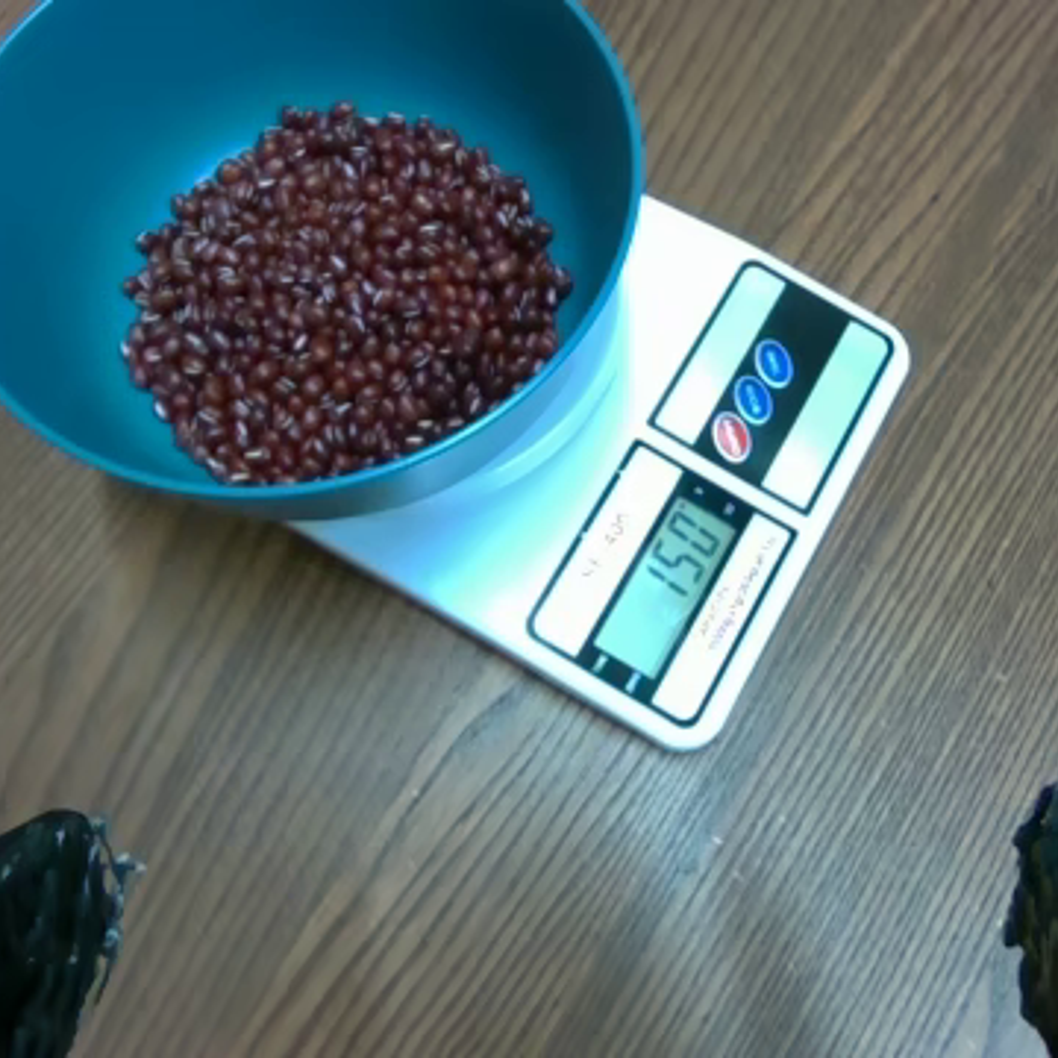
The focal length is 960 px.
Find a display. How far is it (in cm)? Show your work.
Pixel: (683, 553)
Edges: (624, 661), (706, 512)
Apparent size = sqrt((706 - 624)^2 + (661 - 512)^2) = 170 px
Real size ≈ 5.0 cm
Depth = focal length * real size / apparent size = 960 * 5.0 / 170 = 28.2 cm
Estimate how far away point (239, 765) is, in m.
0.280
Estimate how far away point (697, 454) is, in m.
0.287
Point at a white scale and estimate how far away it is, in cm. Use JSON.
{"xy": [612, 553], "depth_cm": 27.7}
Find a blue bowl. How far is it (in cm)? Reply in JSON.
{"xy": [130, 89], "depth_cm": 26.3}
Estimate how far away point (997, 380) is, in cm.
31.5
